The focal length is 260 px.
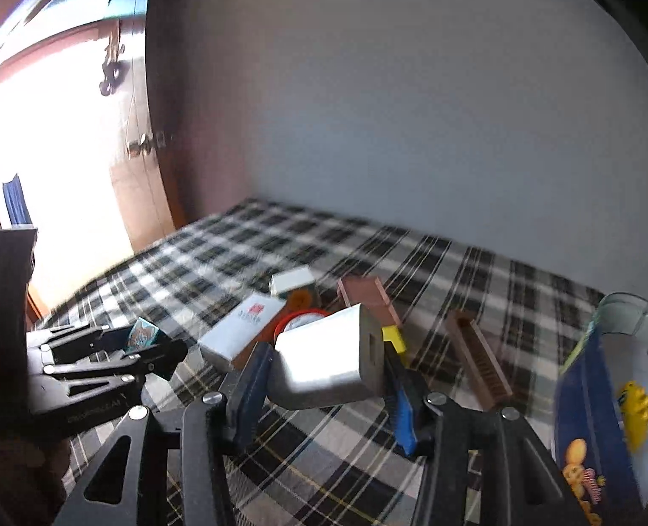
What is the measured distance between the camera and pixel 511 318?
215 millimetres

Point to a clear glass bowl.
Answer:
(626,315)

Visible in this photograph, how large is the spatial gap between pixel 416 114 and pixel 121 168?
3.070 ft

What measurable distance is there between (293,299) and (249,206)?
1.256ft

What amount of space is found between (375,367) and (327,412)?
9.0 cm

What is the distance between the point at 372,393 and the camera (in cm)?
8.6

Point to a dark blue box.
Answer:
(596,413)

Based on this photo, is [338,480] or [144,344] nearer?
[338,480]

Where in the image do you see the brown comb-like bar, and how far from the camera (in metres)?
(479, 360), 0.164 metres

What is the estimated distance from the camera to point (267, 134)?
0.494 metres

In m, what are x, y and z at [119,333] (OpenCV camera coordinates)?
(-0.161, 0.052, 0.153)

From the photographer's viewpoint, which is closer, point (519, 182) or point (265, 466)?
point (265, 466)

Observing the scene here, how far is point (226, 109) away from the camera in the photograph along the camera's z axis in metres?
0.529

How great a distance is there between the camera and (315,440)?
0.139m

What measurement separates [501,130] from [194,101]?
747mm

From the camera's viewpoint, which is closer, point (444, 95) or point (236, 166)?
point (444, 95)

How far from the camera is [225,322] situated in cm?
20.6

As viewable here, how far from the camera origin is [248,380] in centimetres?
8.4

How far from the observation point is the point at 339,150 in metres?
0.418

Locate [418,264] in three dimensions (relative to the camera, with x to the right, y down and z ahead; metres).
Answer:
(0.118, 0.001, 0.313)

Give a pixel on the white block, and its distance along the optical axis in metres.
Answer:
[332, 358], 0.095 metres
